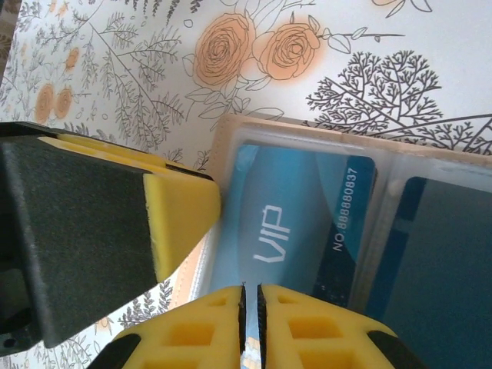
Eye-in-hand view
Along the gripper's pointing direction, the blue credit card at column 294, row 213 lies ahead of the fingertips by two centimetres.
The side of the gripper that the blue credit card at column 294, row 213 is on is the right.
